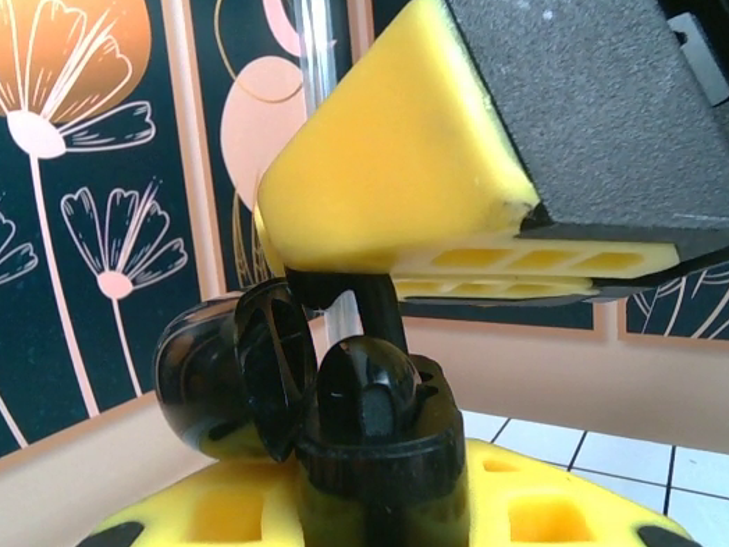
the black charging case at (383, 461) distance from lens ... 0.060 m
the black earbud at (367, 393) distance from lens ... 0.066 m
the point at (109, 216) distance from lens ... 0.610 m
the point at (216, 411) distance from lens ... 0.072 m
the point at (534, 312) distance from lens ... 0.782 m
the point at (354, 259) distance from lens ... 0.077 m
